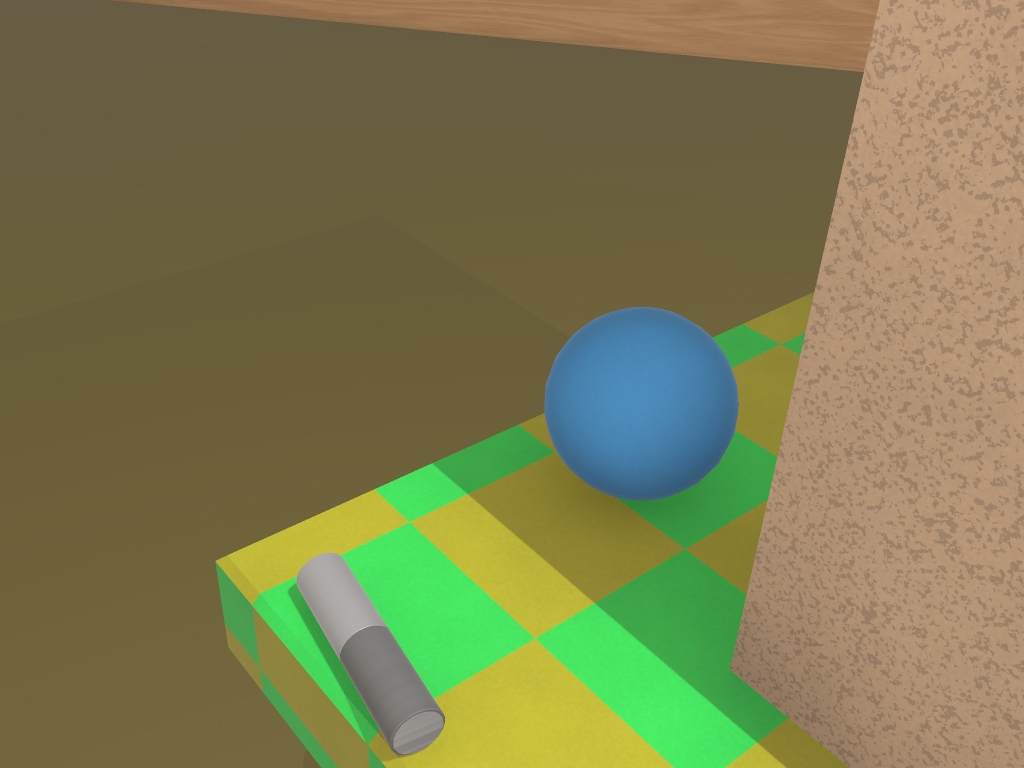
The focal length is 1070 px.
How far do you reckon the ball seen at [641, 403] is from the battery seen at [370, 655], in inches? around 2.9 inches
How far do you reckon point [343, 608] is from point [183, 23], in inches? around 154.2 inches
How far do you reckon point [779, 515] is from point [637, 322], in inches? around 2.4 inches
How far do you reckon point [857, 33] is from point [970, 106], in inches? around 146.8 inches
